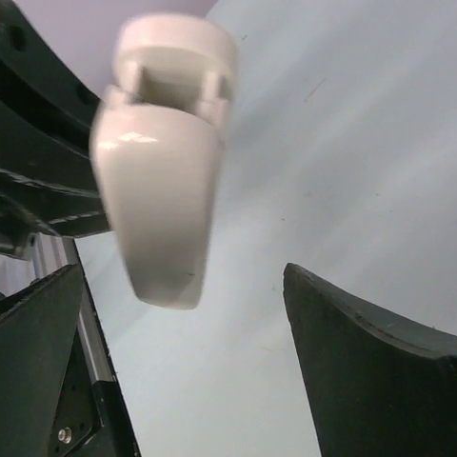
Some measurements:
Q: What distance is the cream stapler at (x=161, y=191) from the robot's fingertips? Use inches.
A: around 2.8 inches
